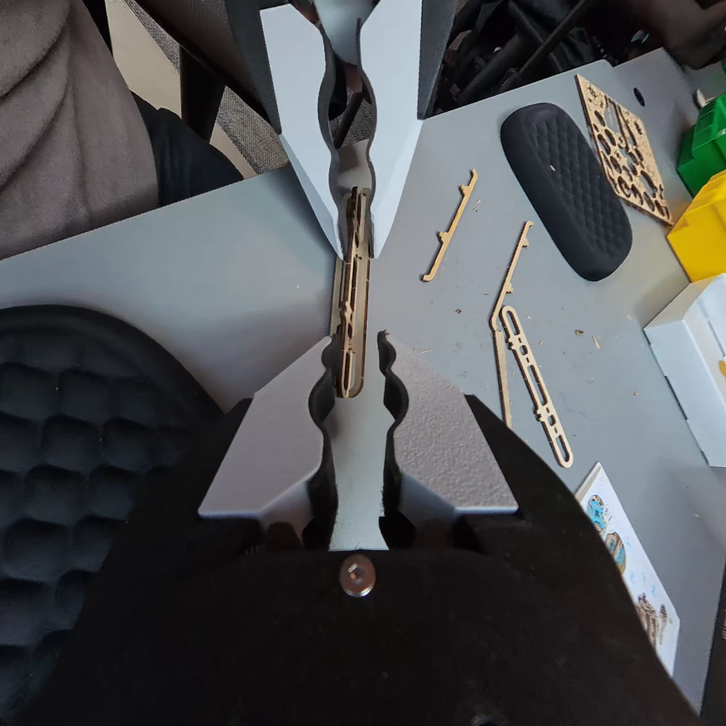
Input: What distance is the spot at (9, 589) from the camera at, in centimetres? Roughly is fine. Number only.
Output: 9
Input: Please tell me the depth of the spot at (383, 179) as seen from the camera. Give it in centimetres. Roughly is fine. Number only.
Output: 15
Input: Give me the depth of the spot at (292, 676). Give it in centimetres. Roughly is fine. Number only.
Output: 4
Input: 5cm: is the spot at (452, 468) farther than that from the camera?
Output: Yes
